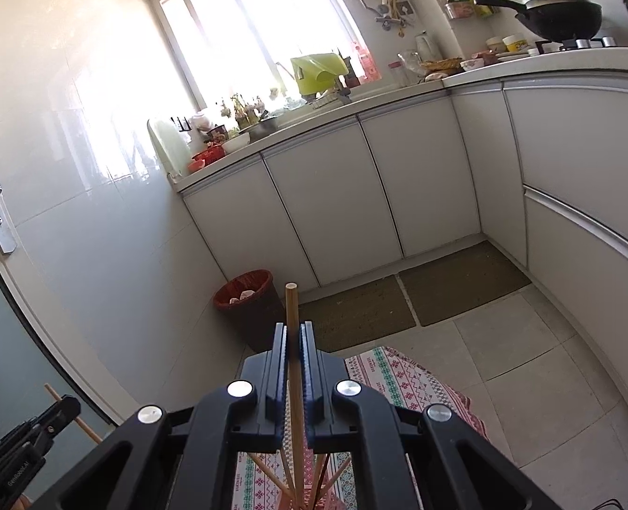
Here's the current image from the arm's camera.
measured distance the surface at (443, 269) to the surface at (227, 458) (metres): 1.311
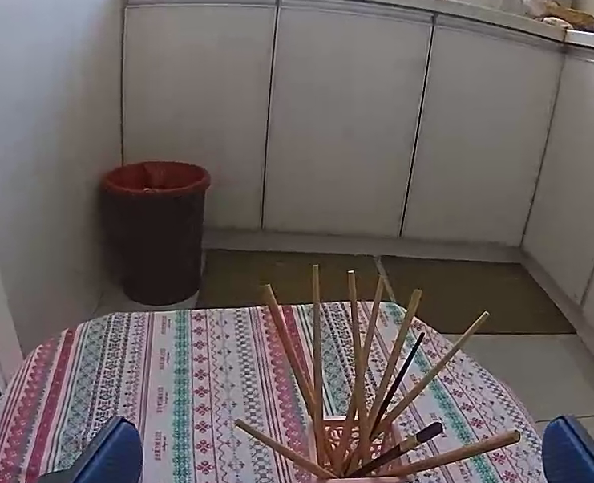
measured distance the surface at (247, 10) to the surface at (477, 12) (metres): 0.600
